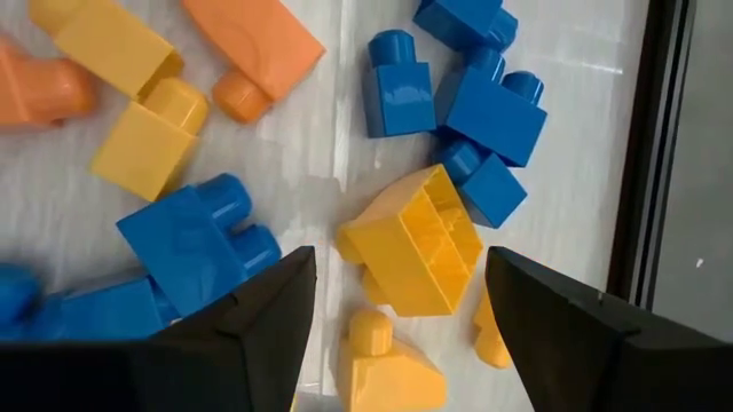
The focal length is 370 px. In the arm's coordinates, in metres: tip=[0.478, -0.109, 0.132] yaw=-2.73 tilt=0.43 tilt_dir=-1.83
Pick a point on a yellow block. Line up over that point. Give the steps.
Yellow block: pixel (418, 247)
Spot straight below the gripper: (324, 230)
Offset right in the picture ~ 0.040 m
Offset up in the picture ~ -0.006 m
Picture right, in the arm's axes = (cos(yaw), sin(yaw)) = (cos(-2.73), sin(-2.73)) = (-0.916, -0.400)
Picture up, in the arm's axes = (-sin(yaw), cos(yaw)) = (0.400, -0.916)
Move = offset right * picture right + offset up * picture up = 0.040 * (-0.916, -0.400) + (-0.006) * (0.400, -0.916) = (-0.039, -0.011) m
New position = tip + move = (0.478, -0.109) + (-0.039, -0.011) = (0.439, -0.120) m
Length of the move = sqrt((-0.039)**2 + (-0.011)**2) = 0.041 m
Lined up before moving (within 0.02 m)? 0.041 >= 0.02, so no
